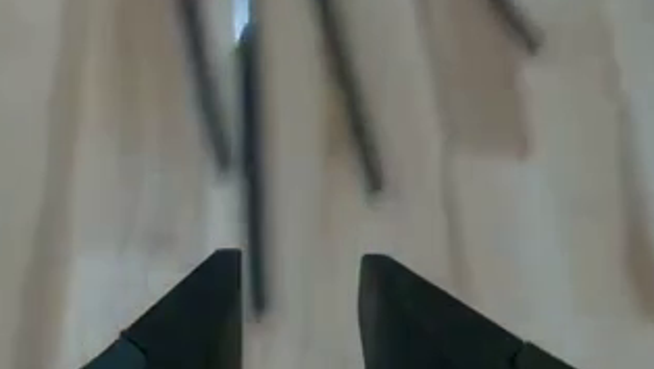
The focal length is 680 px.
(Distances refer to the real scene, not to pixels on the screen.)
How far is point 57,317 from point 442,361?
0.156 m

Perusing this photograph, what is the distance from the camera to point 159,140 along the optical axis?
9.00 inches

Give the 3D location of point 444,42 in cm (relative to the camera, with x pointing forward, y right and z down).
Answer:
(28.3, 4.7, -5.8)

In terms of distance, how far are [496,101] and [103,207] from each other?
0.529 feet

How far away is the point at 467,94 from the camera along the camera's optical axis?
0.277 metres

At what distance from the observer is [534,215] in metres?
0.267

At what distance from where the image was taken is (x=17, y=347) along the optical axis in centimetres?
19.1

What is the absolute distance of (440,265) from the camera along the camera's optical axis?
0.246 m

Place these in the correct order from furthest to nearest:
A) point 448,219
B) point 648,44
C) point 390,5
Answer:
point 648,44, point 390,5, point 448,219

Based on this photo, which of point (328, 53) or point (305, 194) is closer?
point (305, 194)

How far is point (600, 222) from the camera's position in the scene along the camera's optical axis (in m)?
0.275

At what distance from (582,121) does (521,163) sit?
0.039m

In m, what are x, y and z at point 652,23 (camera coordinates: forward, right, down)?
(0.326, 0.149, -0.074)

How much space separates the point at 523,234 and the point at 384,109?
70 mm

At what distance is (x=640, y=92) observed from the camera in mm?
307

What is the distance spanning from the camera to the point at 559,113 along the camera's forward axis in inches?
11.37

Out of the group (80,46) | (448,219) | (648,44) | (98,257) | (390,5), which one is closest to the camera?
(98,257)

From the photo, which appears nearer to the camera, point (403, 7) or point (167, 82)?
point (167, 82)

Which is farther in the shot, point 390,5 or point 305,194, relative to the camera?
point 390,5

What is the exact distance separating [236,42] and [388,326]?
7.11 inches

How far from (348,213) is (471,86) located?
0.263 feet

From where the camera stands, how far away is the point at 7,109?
8.47 inches

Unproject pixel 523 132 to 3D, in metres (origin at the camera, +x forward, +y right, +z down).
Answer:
(0.279, 0.078, -0.021)
